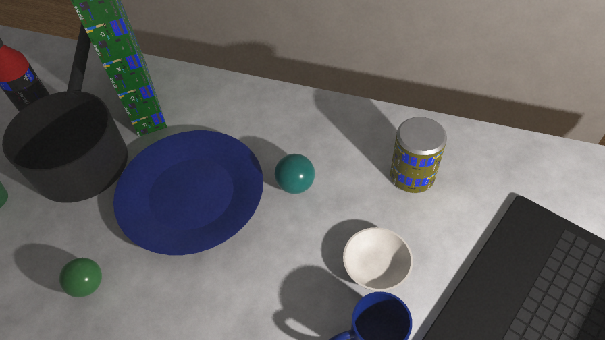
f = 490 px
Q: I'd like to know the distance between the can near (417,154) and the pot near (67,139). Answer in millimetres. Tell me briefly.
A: Approximately 627 millimeters.
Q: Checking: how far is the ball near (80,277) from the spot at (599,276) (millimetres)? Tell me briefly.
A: My estimate is 727 millimeters.
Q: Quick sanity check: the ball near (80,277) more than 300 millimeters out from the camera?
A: yes
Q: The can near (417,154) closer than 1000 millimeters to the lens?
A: yes
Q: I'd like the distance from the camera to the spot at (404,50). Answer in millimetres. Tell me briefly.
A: Maybe 1190 millimeters.
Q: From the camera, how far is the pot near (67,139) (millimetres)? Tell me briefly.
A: The pot near (67,139) sits about 897 millimeters away.
